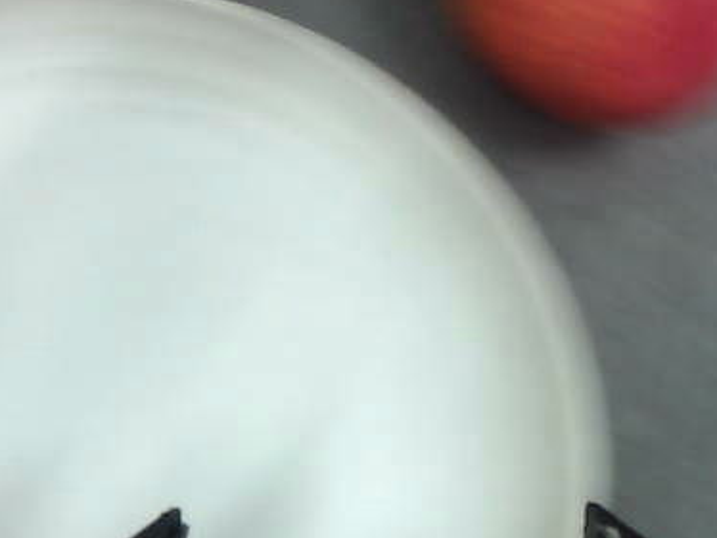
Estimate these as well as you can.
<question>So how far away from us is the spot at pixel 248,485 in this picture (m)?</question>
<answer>Maybe 0.205 m.</answer>
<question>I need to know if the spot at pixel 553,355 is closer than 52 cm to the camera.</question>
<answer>Yes</answer>
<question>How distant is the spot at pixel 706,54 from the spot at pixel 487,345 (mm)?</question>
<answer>That's roughly 88 mm.</answer>
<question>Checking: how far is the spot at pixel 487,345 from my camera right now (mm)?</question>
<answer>Somewhere near 228 mm.</answer>
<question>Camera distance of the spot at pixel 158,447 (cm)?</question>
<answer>Roughly 20.5 cm from the viewpoint.</answer>
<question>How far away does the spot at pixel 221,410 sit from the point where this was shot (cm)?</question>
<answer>21.0 cm or so.</answer>
